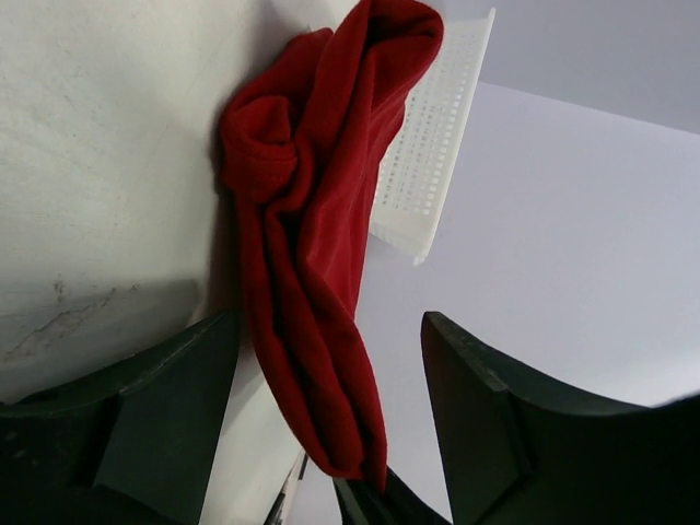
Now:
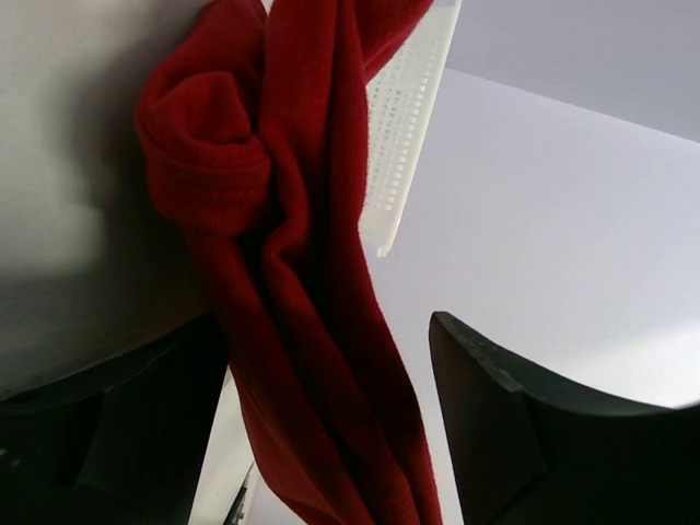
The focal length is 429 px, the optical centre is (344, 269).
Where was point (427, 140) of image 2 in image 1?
[462, 152]
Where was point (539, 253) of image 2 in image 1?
[580, 263]
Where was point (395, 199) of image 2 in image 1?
[432, 204]
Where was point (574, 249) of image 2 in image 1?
[617, 259]
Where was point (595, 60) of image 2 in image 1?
[633, 67]
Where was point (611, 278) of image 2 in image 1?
[659, 289]
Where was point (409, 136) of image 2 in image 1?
[446, 142]
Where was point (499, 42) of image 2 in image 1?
[533, 53]
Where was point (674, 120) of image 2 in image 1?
out of view
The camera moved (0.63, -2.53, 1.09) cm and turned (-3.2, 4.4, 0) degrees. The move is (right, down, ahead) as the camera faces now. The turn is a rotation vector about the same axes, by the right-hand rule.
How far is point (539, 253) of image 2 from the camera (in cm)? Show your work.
Same point in image 1: (580, 263)
Lens distortion: small
Without the rotation = (580, 263) rotated by (3.2, -4.4, 0) degrees = (539, 240)
Parallax in y = 240 - 253 = -13 px
Pixels from centre = 240 - 269 = -29 px
Depth = (focal length * move down - pixels from centre * move ahead) / parallax = (429 * (-2.53) - (-29) * 1.09) / (-13) = (-1085.37 - (-31.61)) / (-13) = -1053.76 / (-13) = 81.1 cm
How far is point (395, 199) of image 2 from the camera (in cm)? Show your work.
Same point in image 1: (432, 204)
Lens distortion: small
Without the rotation = (432, 204) rotated by (3.2, -4.4, 0) degrees = (399, 180)
Parallax in y = 180 - 199 = -19 px
Pixels from centre = 180 - 269 = -89 px
Depth = (focal length * move down - pixels from centre * move ahead) / parallax = (429 * (-2.53) - (-89) * 1.09) / (-19) = (-1085.37 - (-97.01)) / (-19) = -988.36 / (-19) = 52.0 cm
